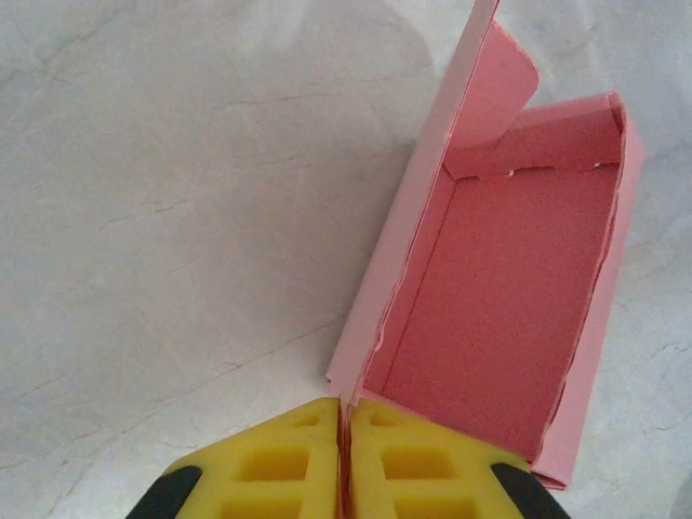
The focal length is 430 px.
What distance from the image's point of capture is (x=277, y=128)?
21.8 centimetres

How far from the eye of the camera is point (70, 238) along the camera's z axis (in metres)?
0.17

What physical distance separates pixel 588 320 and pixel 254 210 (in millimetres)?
151

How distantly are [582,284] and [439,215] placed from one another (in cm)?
8.8

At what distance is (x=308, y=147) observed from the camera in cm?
22.6

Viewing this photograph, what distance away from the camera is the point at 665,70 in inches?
15.51

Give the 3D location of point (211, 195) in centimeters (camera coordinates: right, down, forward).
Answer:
(-6.1, -3.1, 20.1)

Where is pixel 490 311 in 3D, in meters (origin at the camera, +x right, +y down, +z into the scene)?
(0.069, 0.024, 0.196)

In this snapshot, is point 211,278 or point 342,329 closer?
point 211,278

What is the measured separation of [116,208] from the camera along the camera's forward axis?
0.18 m

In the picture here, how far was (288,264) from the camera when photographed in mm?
216

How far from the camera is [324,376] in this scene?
221 mm

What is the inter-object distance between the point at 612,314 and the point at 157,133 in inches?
13.59

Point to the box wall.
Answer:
(378,281)

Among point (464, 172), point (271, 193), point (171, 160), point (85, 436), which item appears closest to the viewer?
point (85, 436)

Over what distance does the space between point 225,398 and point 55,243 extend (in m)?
0.10

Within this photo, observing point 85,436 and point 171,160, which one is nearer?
point 85,436

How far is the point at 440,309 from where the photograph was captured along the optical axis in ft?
0.71
